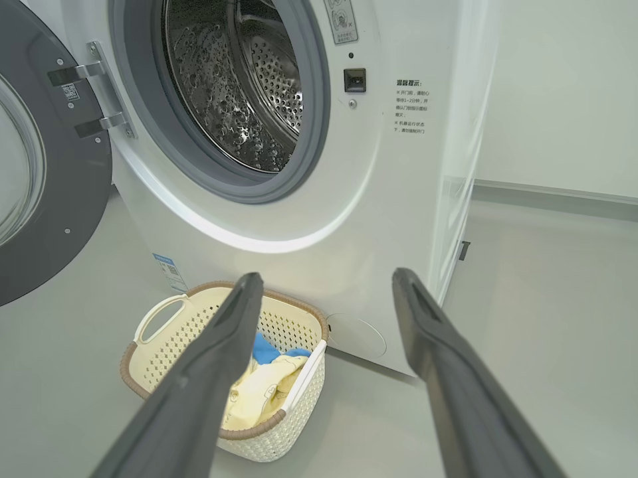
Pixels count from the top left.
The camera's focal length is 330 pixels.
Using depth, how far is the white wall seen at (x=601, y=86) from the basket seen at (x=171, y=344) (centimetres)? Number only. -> 102.2
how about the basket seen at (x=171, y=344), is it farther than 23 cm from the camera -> Yes
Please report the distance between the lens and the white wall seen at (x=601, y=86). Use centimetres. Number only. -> 68.6
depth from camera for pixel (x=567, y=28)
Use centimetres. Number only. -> 65.5
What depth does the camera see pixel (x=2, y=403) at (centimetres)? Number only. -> 61.3
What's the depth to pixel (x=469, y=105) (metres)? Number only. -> 0.350
